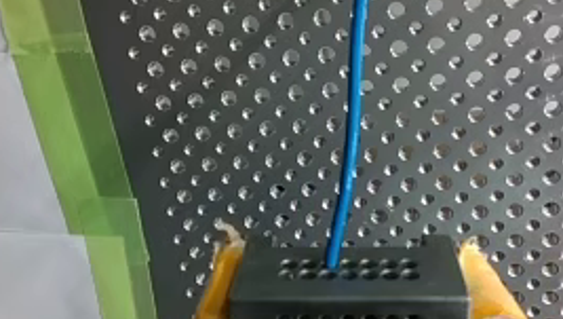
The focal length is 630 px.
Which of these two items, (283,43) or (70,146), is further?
(70,146)

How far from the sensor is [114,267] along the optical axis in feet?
1.421

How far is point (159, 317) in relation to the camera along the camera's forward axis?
0.441m

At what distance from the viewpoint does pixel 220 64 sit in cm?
36.8

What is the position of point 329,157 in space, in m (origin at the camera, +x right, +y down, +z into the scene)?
(0.028, -0.001, 0.372)

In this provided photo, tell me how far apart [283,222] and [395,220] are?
0.230 ft

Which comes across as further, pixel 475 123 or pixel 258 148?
pixel 258 148

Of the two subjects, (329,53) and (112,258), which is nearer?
(329,53)

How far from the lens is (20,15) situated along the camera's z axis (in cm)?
38.0

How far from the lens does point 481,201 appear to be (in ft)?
1.189

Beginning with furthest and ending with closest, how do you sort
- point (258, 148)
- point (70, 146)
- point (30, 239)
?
point (30, 239)
point (70, 146)
point (258, 148)

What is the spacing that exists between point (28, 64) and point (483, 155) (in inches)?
10.63

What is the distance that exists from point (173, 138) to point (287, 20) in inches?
4.01

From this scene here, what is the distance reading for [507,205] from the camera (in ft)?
1.180

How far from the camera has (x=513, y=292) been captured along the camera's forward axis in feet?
1.245

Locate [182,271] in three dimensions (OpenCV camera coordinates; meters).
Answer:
(-0.065, 0.074, 0.423)

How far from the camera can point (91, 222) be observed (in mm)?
423

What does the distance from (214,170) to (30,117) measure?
116 millimetres

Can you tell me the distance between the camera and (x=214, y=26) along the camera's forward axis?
35.8 cm

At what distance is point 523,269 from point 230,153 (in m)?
0.190

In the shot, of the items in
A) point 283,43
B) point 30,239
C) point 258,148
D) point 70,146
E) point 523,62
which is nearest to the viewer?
point 523,62

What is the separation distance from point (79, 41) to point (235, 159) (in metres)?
0.110

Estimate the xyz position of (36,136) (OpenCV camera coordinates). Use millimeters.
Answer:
(-149, -14, 408)
